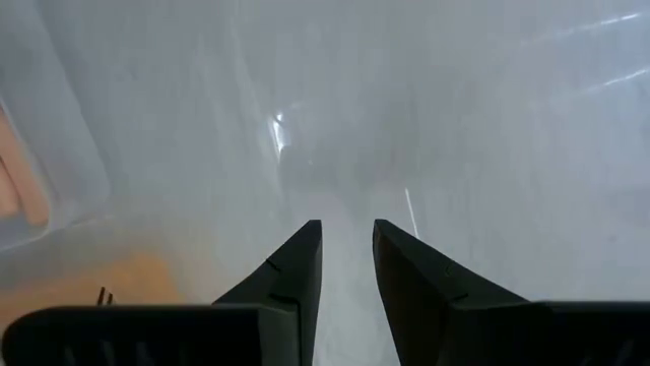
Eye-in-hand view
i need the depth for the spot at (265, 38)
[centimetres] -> 24.1 cm, roughly.
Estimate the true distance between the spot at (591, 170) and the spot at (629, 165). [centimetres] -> roughly 2.6 cm
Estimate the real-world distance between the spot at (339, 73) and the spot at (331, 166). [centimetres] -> roughly 6.8 cm
